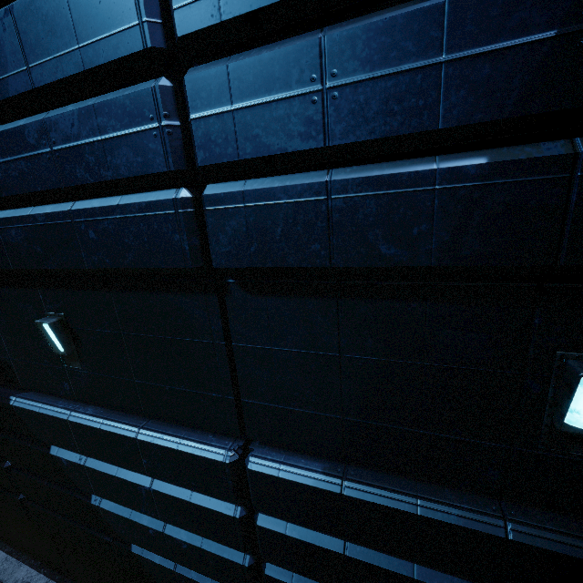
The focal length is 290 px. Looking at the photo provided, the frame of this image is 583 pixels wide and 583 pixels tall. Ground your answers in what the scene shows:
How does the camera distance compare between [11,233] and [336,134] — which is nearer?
[336,134]

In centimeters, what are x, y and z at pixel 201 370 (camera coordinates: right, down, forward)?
(-112, 98, 364)

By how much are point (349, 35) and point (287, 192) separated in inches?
42.6

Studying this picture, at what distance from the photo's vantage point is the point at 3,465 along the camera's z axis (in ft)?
20.9

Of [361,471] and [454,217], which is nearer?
[454,217]

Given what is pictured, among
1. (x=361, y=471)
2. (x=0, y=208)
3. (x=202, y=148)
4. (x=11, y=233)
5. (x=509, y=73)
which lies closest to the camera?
(x=509, y=73)

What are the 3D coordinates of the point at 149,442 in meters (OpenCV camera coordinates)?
(-2.00, 2.13, 4.12)

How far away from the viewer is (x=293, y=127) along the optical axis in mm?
2217

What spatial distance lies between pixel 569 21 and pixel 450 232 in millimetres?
1212

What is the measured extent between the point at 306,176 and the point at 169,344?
2.68 m

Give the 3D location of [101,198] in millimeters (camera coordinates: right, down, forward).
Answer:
(-2087, -1026, 3203)

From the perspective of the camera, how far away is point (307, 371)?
3.09 m

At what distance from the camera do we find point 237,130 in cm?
238

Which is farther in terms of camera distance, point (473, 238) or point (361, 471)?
point (361, 471)

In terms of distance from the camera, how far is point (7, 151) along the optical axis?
3369 millimetres

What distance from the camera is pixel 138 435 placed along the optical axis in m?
4.22

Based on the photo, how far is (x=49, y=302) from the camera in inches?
170

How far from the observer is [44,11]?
8.73 feet

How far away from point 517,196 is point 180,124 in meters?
2.72

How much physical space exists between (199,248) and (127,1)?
6.71 ft

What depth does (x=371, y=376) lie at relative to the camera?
2854mm

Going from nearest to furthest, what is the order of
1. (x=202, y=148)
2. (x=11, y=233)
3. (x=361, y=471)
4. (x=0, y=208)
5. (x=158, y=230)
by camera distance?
(x=202, y=148)
(x=158, y=230)
(x=361, y=471)
(x=11, y=233)
(x=0, y=208)

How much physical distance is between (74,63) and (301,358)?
11.7ft
